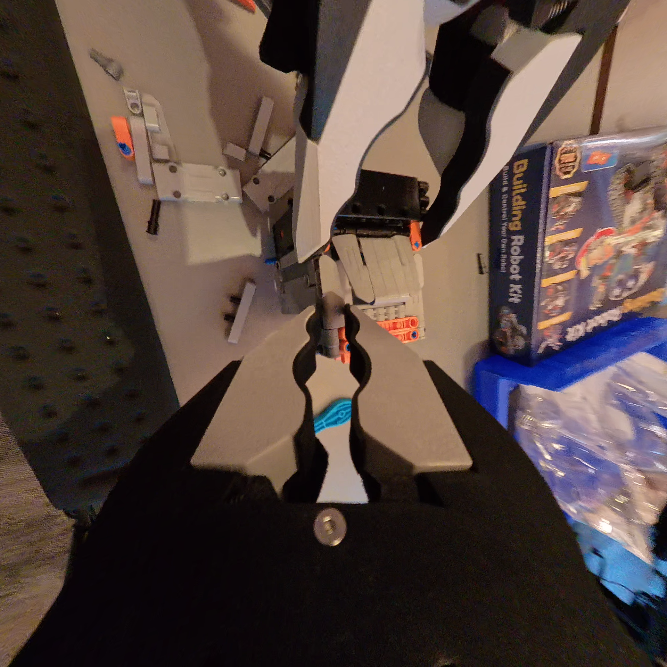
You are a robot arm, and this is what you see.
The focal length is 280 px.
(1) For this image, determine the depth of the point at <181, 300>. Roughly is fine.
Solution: 0.22 m.
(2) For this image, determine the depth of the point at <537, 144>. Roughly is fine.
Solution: 0.25 m.
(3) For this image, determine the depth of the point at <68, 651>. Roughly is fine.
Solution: 0.04 m.
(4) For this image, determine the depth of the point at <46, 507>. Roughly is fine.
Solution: 0.87 m.
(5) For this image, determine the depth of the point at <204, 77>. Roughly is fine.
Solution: 0.19 m.
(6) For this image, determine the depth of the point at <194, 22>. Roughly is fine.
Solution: 0.18 m.
